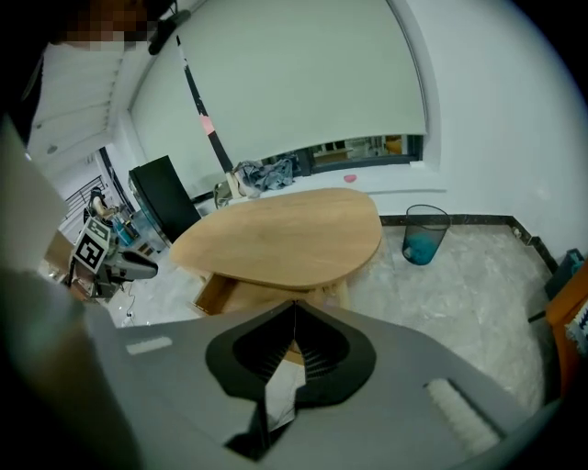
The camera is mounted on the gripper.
**Tell me the distance from the viewpoint to the surface at (206, 199). Use inches.**
68.1

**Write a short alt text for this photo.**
A wide-angle view from a gripper shows a light wooden table in a white room with a large window blind.

**Compare the drawer @ (213, 292) with the blue-lined bin @ (424, 234): which one is closer to the camera?**
drawer

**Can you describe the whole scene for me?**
This is a fisheye view of a bright room with white walls and a pale, marble-patterned floor. A rounded wooden table stands in front of a windowsill, below a large pale green blind, with an open drawer under its near edge. A grey and black gripper fills the bottom of the view, and another device with a black-and-white square marker is on the left.

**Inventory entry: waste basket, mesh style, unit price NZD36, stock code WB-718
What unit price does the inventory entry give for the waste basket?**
The unit price given is NZD36.

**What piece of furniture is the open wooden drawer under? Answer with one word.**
Table

**What's the length of the vector from the drawer @ (213, 292) to the blue-lined bin @ (424, 234), in inches?**
36.8

